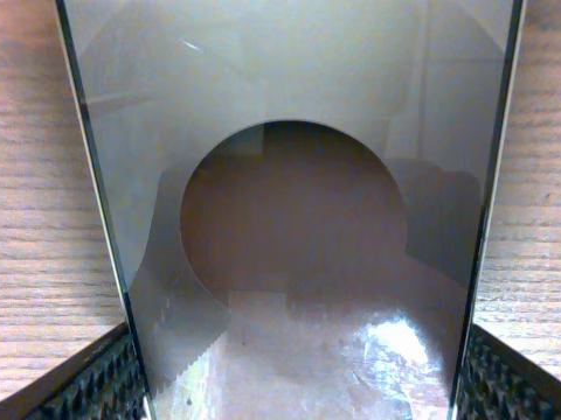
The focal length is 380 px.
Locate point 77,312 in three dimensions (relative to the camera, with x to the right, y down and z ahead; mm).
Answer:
(-53, 27, 102)

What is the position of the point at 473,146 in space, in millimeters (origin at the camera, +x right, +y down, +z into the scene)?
(38, -12, 71)

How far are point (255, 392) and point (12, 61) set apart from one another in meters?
0.09

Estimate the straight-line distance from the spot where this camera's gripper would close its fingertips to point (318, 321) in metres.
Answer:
0.01

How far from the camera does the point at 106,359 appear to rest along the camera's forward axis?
0.08 meters

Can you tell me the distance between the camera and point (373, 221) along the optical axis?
0.08 meters

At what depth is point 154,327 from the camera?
0.09 meters

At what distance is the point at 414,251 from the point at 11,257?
0.315ft

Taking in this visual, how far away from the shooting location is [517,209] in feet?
0.28

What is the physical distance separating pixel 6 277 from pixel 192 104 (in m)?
0.07

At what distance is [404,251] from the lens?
3.12 inches

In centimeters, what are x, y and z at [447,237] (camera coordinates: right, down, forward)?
(3.5, 0.6, 7.8)

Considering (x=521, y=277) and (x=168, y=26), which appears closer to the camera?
(x=168, y=26)

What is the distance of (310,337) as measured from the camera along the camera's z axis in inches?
3.45

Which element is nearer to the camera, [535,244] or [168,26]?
[168,26]

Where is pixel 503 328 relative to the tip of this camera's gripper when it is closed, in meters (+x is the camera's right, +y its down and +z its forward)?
(0.053, -0.002, 0.002)

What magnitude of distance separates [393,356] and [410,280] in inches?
0.80

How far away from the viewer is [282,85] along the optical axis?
0.07 metres

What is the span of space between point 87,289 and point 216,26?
2.86 inches

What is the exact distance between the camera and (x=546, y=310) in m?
0.09

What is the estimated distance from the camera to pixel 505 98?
0.07 m

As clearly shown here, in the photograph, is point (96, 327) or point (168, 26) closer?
point (168, 26)

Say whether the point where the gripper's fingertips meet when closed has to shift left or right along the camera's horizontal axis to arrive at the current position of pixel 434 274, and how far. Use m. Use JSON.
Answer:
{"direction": "right", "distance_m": 0.027}
